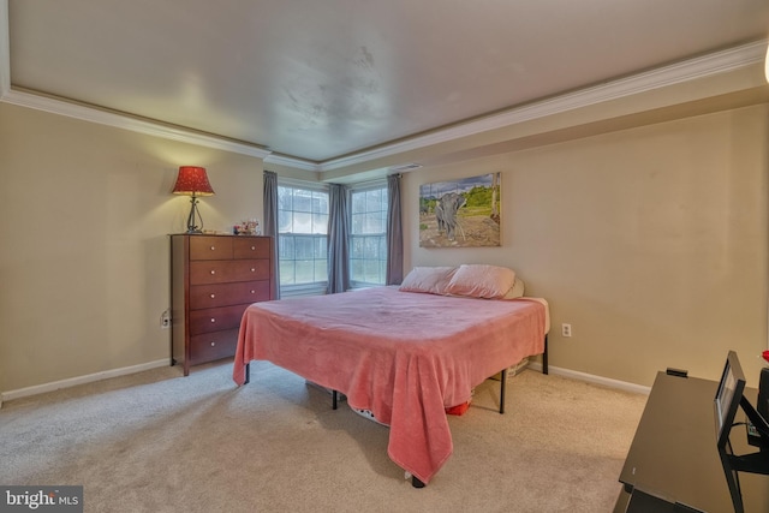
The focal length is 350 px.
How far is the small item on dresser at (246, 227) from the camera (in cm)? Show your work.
Edges: (232, 227), (260, 228)
True size ≈ 31.3 cm
Size in the image = √((260 − 232)² + (228 − 227)²) = 28 px
Depth = focal length × true size ÷ size in the image = 350 × 31.3 ÷ 28 = 391.2 cm
